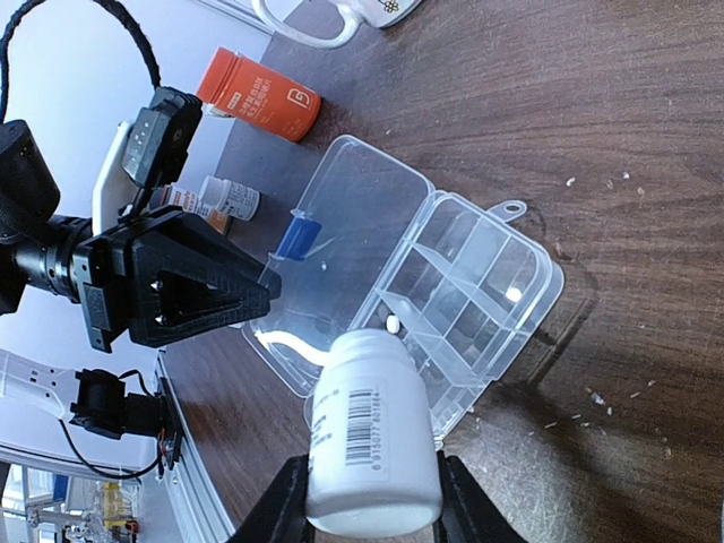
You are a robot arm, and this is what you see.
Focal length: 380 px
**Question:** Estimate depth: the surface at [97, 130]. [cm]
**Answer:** about 56.1 cm

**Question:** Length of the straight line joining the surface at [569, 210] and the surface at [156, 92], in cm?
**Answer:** about 20.1 cm

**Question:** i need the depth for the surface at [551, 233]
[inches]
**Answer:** about 4.9 in

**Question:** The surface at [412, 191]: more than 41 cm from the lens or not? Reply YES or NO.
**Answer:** NO

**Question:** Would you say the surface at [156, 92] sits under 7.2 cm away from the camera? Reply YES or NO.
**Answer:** NO

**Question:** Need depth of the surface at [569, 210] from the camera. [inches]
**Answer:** about 4.8 in

